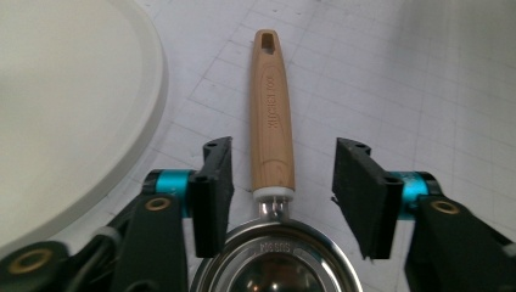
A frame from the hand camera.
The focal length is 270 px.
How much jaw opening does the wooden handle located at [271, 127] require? 21 millimetres
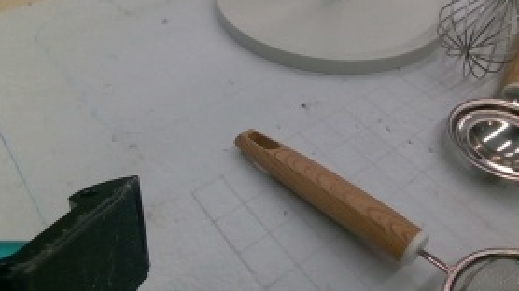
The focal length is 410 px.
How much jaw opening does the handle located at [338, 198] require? 19 millimetres
